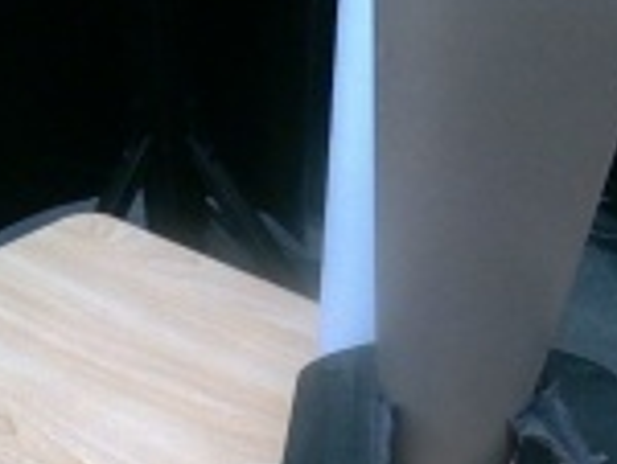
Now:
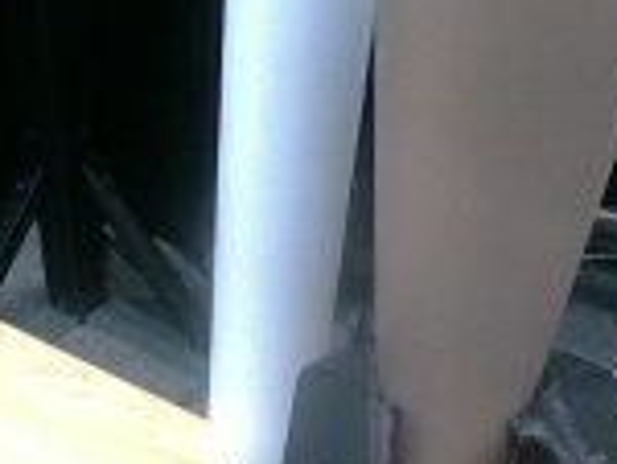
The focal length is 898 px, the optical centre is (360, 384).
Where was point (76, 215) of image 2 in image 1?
[180, 183]
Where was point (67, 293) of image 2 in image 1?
hidden
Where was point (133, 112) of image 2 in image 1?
[237, 83]
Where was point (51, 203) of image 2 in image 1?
[156, 171]
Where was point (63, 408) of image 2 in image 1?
[172, 287]
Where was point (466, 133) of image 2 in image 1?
moved
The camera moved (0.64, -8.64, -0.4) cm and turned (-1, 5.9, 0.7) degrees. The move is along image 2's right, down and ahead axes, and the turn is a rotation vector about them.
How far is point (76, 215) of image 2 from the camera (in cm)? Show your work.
In image 1: (180, 183)
Lens distortion: small
With the camera's turn undone = (180, 183) rotated by (1, -5.9, -0.7) degrees = (78, 164)
Parallax in y = 164 - 215 = -51 px
Pixels from centre = 164 - 384 = -220 px
Depth = (focal length × move down - pixels from centre × move ahead) / parallax = (898 × (-8.64) - (-220) × (-0.4)) / (-51) = (-7758.72 - 88) / (-51) = -7846.72 / (-51) = 153.9 cm
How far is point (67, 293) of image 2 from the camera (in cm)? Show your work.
In image 1: hidden, so can't triangulate
Depth ≈ 163.2 cm
